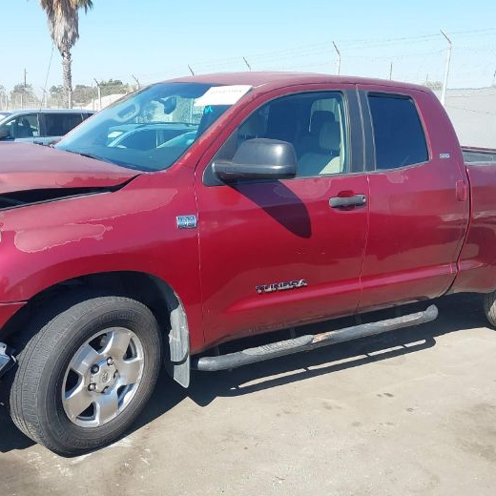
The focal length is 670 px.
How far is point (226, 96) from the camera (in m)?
3.961
